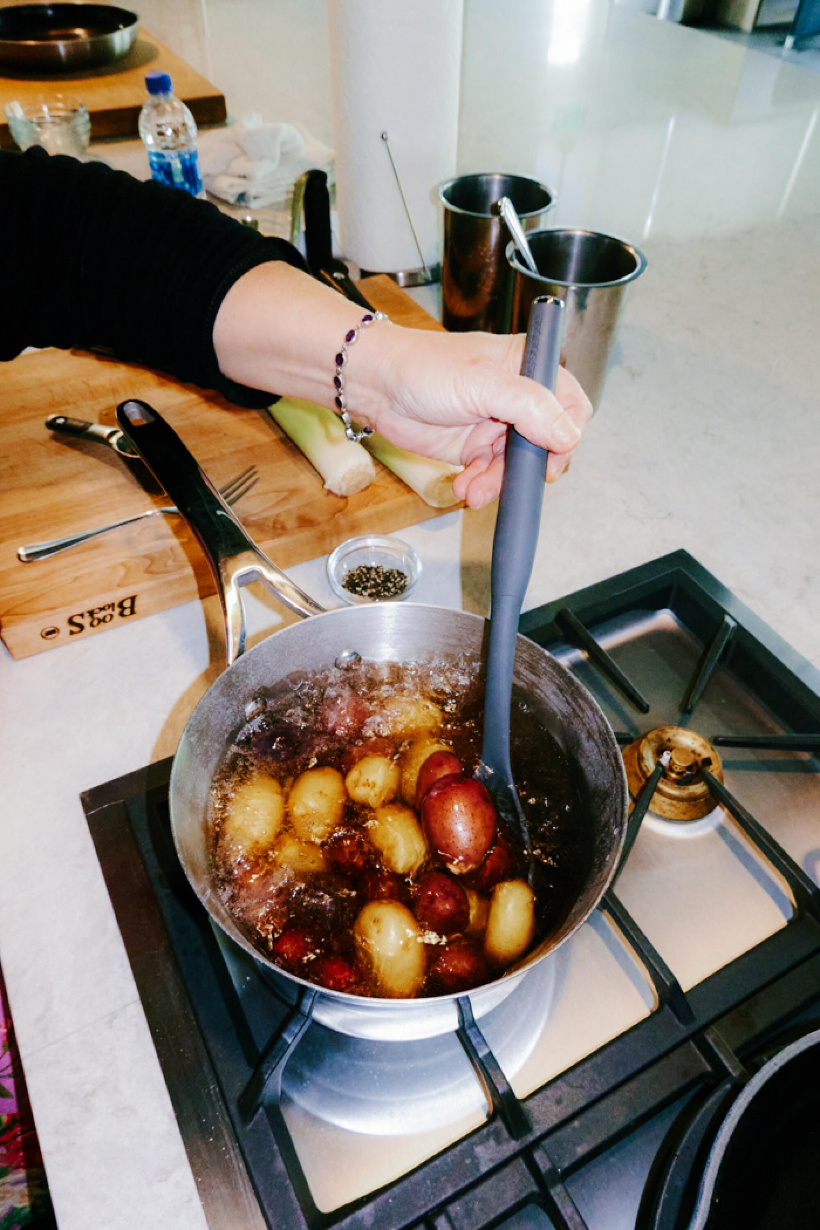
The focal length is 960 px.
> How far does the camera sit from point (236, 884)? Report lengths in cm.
Looks like 44.4 cm.
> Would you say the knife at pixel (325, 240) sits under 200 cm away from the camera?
yes
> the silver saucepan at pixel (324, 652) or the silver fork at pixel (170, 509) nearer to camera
The silver saucepan is in front.
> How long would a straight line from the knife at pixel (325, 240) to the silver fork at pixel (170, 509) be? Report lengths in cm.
That's roughly 30.8 cm.
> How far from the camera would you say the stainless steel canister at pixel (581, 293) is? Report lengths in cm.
66.8 cm or so.
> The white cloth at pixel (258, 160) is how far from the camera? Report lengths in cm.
About 97.3 cm from the camera.
